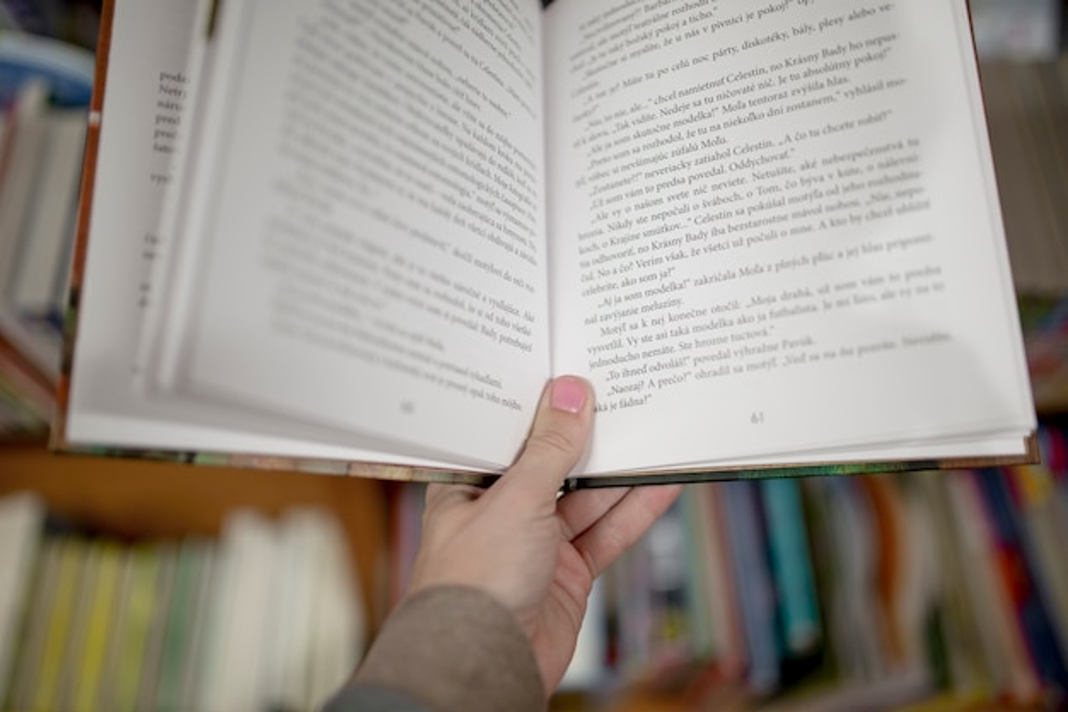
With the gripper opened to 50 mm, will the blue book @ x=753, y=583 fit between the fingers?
yes
